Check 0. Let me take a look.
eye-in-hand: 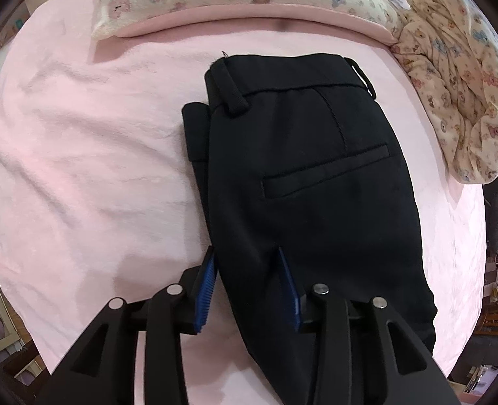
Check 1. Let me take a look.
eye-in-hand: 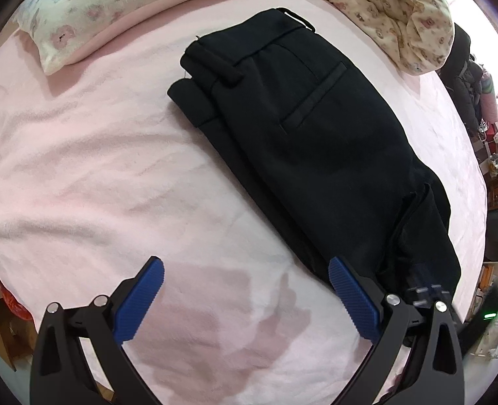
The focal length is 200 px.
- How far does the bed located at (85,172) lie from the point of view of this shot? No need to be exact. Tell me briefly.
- Roughly 136 millimeters.
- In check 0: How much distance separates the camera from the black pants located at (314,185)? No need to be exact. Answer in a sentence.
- It's roughly 126 millimeters from the lens.
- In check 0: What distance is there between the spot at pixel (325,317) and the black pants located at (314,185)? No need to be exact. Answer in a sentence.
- The distance is about 85 millimeters.
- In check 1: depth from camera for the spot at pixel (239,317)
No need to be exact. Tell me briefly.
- About 164 millimeters.
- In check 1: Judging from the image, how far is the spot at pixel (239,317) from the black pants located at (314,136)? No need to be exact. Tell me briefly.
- 177 millimeters
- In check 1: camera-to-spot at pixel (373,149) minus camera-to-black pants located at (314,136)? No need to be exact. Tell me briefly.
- Roughly 38 millimeters farther from the camera.
